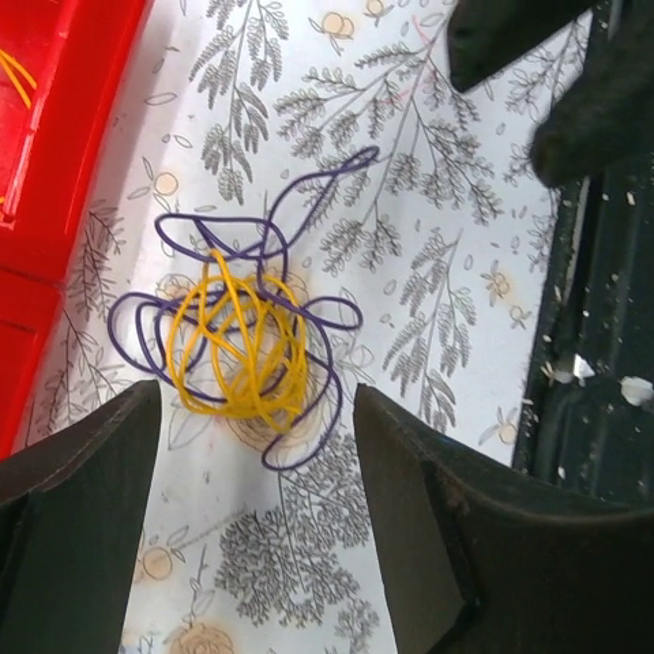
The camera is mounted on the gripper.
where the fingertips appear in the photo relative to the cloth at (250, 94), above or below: Below.
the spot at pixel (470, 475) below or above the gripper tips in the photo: Below.
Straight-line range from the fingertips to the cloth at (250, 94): 14 centimetres.
